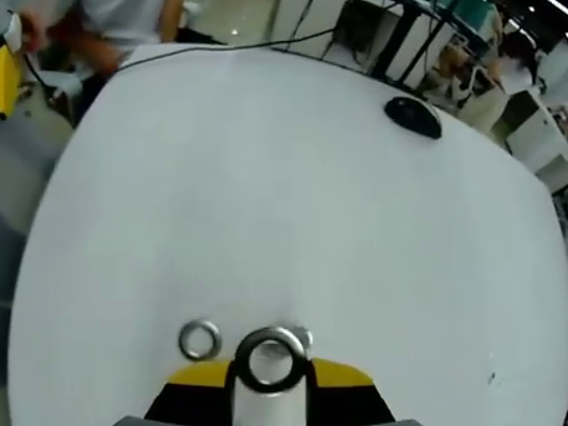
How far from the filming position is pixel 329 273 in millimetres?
232

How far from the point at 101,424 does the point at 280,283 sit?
208 mm

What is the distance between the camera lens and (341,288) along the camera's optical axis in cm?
22.8

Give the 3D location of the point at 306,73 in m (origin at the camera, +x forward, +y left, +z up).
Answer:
(0.362, -0.037, 0.213)

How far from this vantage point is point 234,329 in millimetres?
193

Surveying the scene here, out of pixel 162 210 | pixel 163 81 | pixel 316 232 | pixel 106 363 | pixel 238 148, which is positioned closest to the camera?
pixel 106 363

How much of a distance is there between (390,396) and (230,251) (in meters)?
0.208

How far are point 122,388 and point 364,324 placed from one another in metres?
0.220

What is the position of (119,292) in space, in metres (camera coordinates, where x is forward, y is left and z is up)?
(0.182, 0.137, -0.063)

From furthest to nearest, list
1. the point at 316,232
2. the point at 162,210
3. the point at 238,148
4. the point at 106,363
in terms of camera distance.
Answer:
the point at 238,148
the point at 316,232
the point at 162,210
the point at 106,363

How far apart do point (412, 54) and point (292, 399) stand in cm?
207.7

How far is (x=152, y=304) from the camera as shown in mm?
185

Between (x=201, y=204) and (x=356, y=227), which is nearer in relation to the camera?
(x=201, y=204)

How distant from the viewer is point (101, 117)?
0.844 feet

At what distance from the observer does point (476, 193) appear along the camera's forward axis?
13.83 inches

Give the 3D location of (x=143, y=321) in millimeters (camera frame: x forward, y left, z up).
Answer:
(178, 113, -85)

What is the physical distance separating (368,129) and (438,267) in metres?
0.196

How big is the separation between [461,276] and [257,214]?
261 mm

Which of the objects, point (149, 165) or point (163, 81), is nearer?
point (149, 165)

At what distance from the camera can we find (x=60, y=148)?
23.0cm

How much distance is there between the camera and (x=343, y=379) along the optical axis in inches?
3.15

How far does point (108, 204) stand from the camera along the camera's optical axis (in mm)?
213
